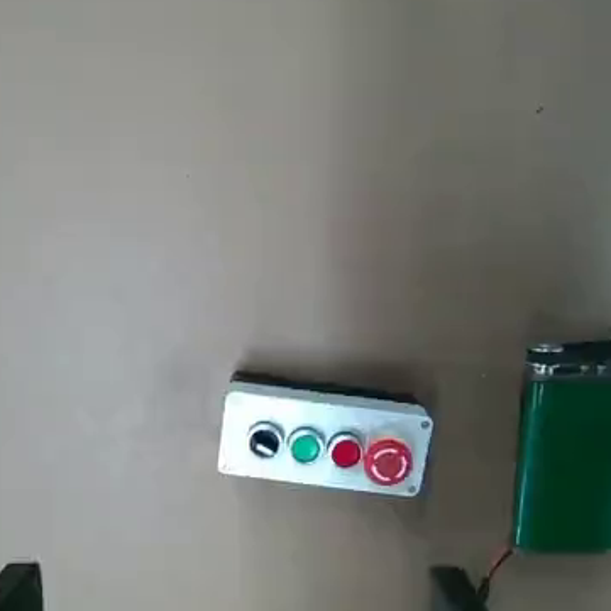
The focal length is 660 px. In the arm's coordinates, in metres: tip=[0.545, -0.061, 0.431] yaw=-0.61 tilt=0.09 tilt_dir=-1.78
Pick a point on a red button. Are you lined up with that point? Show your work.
Red button: pixel (386, 462)
Spot straight below the gripper: (257, 320)
Error right in the image ~ 0.102 m
Error up in the image ~ -0.103 m
Image right, in the arm's axes = (cos(yaw), sin(yaw)) = (cos(-0.61), sin(-0.61)) = (0.820, -0.573)
Image up, in the arm's axes = (-sin(yaw), cos(yaw)) = (0.573, 0.820)
Move = error right * image right + error up * image up = 0.102 * (0.820, -0.573) + (-0.103) * (0.573, 0.820) = (0.025, -0.143) m
New position = tip + move = (0.545, -0.061) + (0.025, -0.143) = (0.570, -0.204) m
Distance to move = sqrt(0.025**2 + (-0.143)**2) = 0.145 m
Lined up (within 0.02 m)? 0.145 >= 0.02, so no
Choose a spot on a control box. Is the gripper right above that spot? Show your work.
Control box: pixel (293, 434)
Spot straight below the gripper: (257, 320)
Error right in the image ~ 0.028 m
Error up in the image ~ -0.083 m
Image right, in the arm's axes = (cos(yaw), sin(yaw)) = (cos(-0.61), sin(-0.61)) = (0.820, -0.573)
Image up, in the arm's axes = (-sin(yaw), cos(yaw)) = (0.573, 0.820)
Move = error right * image right + error up * image up = 0.028 * (0.820, -0.573) + (-0.083) * (0.573, 0.820) = (-0.025, -0.084) m
New position = tip + move = (0.545, -0.061) + (-0.025, -0.084) = (0.520, -0.145) m
Distance to move = sqrt((-0.025)**2 + (-0.084)**2) = 0.088 m
Lined up (within 0.02 m)? 0.088 >= 0.02, so no
